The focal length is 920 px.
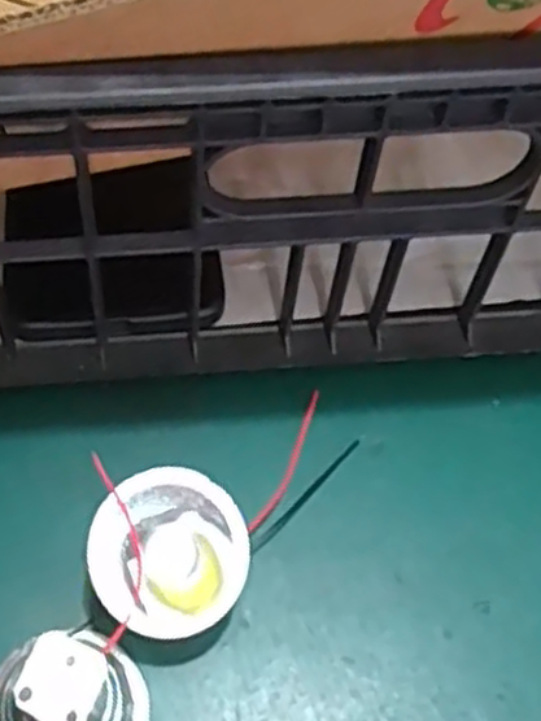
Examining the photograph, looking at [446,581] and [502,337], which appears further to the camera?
[502,337]

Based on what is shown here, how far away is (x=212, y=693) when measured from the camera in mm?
276

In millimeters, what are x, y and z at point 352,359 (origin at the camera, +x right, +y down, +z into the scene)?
(28, -1, 331)

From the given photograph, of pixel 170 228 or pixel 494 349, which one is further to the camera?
pixel 494 349

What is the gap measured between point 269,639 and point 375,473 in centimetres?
6.5

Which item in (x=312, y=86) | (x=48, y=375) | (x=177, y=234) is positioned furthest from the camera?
(x=48, y=375)

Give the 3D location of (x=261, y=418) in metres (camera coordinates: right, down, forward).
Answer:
(-0.004, 0.019, 0.325)

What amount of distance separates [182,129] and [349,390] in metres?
0.128

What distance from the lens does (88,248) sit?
274 millimetres

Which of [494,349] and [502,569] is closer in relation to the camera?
[502,569]

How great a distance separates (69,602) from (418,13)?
0.190 m

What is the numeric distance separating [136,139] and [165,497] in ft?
0.341

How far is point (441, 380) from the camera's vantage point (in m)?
0.333

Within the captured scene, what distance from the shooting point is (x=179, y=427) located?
32.2 cm

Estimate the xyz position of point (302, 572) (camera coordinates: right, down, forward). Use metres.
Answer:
(0.009, 0.064, 0.296)

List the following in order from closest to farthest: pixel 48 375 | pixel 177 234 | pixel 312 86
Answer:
1. pixel 312 86
2. pixel 177 234
3. pixel 48 375

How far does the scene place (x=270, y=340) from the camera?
0.329 meters

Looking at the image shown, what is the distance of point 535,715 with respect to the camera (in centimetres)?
28.3

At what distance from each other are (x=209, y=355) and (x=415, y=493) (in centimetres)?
8.2

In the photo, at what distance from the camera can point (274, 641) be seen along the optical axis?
28.5cm

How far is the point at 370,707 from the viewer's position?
0.916 ft

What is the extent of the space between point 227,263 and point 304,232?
71mm

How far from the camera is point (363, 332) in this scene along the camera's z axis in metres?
0.334
